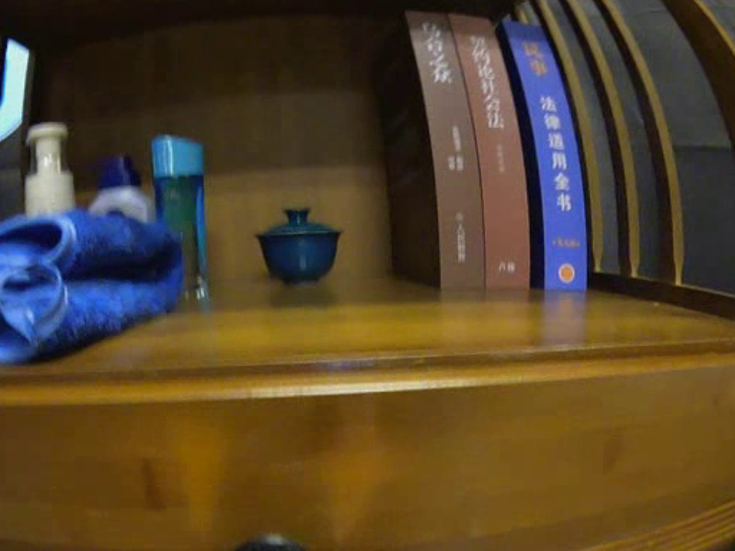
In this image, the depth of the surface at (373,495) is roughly 12.5 centimetres.
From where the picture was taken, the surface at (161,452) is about 11.4 centimetres away.
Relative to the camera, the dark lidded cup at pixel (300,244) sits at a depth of 37.0 centimetres.
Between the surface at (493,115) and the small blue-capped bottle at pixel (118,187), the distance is 30.5 centimetres.
